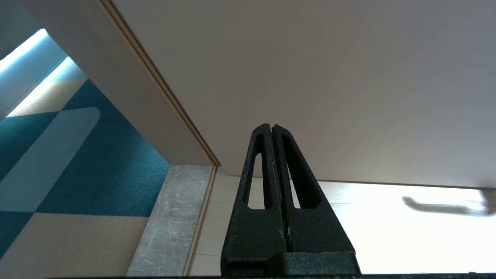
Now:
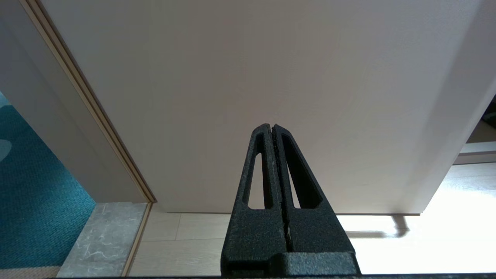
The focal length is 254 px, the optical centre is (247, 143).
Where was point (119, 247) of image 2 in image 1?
[192, 205]
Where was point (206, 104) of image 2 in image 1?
[265, 74]
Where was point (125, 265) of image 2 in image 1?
[198, 221]
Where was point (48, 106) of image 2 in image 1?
[121, 83]
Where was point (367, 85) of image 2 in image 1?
[469, 40]
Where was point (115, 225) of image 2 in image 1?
[187, 185]
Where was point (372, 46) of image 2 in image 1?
out of view
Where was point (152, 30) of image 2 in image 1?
out of view
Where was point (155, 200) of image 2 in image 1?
[219, 164]
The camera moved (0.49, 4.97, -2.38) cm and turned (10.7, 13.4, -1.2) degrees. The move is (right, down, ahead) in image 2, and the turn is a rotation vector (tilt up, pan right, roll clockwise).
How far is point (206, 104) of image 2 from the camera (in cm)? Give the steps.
Match in image 1: (265, 74)
Lens distortion: small
With the camera's turn undone = (265, 74) rotated by (-10.7, -13.4, 1.2) degrees = (206, 123)
Parallax in y = 123 - 104 = 19 px
Pixels from centre = 123 - 143 = -20 px
Depth = (focal length * move down - pixels from centre * move ahead) / parallax = (254 * 4.97 - (-20) * (-2.38)) / 19 = (1262.38 - 47.6) / 19 = 1214.78 / 19 = 63.9 cm
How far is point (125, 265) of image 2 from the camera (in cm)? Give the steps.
Match in image 1: (198, 221)
Lens distortion: small
With the camera's turn undone = (198, 221) rotated by (-10.7, -13.4, 1.2) degrees = (122, 284)
Parallax in y = 284 - 265 = 19 px
Pixels from centre = 284 - 143 = 141 px
Depth = (focal length * move down - pixels from centre * move ahead) / parallax = (254 * 4.97 - 141 * (-2.38)) / 19 = (1262.38 - (-335.58)) / 19 = 1597.96 / 19 = 84.1 cm
